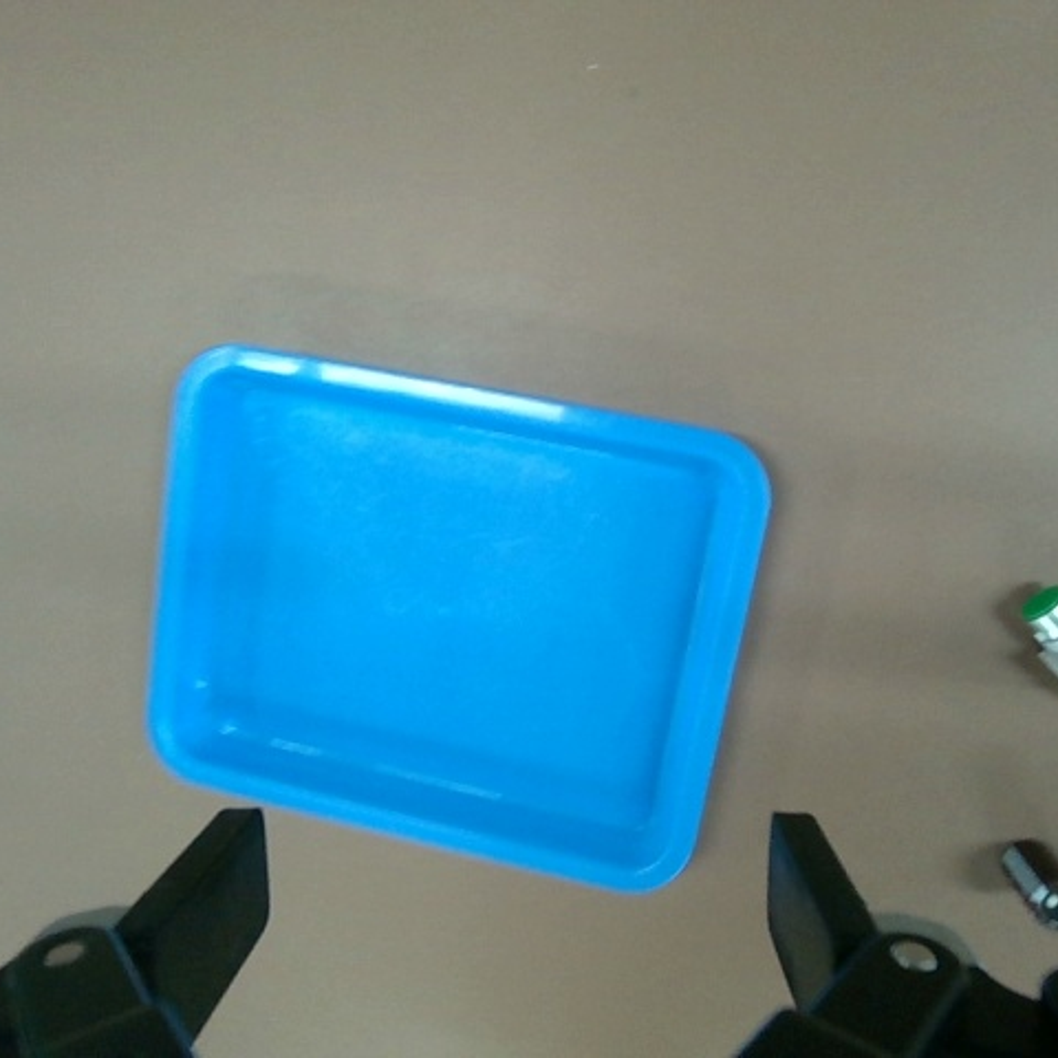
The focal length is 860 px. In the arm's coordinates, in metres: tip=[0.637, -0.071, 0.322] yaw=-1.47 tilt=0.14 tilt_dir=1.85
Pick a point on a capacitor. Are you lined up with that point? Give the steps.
Capacitor: at (1052, 891)
Going straight down, the gripper lands at: (635, 582)
Offset right in the image: about 0.215 m
Offset up in the image: about -0.154 m
Image right, in the arm's axes = (cos(yaw), sin(yaw)) = (cos(-1.47), sin(-1.47)) = (0.101, -0.995)
Image up, in the arm's axes = (-sin(yaw), cos(yaw)) = (0.995, 0.101)
Move = offset right * image right + offset up * image up = 0.215 * (0.101, -0.995) + (-0.154) * (0.995, 0.101) = (-0.132, -0.229) m
Goal = tip + move = (0.637, -0.071) + (-0.132, -0.229) = (0.505, -0.300) m
Length of the move = sqrt((-0.132)^2 + (-0.229)^2) = 0.264 m
Lined up (within 0.02 m)? 0.264 >= 0.02, so no
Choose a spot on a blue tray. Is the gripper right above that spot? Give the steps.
Blue tray: at (455, 605)
Going straight down, the gripper lands at: (635, 582)
Offset right in the image: about -0.106 m
Offset up in the image: about -0.013 m
Image right, in the arm's axes = (cos(yaw), sin(yaw)) = (cos(-1.47), sin(-1.47)) = (0.101, -0.995)
Image up, in the arm's axes = (-sin(yaw), cos(yaw)) = (0.995, 0.101)
Move = offset right * image right + offset up * image up = -0.106 * (0.101, -0.995) + (-0.013) * (0.995, 0.101) = (-0.024, 0.104) m
Goal = tip + move = (0.637, -0.071) + (-0.024, 0.104) = (0.613, 0.033) m
Length of the move = sqrt((-0.024)^2 + 0.104^2) = 0.107 m
Lined up (within 0.02 m)? 0.107 >= 0.02, so no
